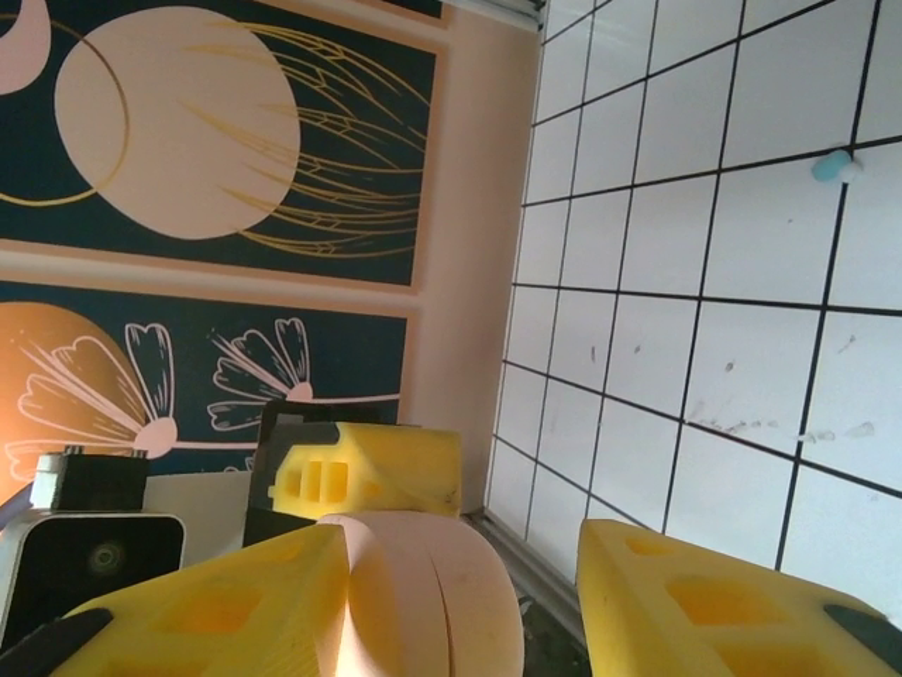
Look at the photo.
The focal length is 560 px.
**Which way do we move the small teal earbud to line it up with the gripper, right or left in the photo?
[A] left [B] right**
A

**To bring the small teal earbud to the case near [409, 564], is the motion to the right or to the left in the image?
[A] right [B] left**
B

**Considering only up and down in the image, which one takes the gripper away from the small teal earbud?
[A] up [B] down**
B

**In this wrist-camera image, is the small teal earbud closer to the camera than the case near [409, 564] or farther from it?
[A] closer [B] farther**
B

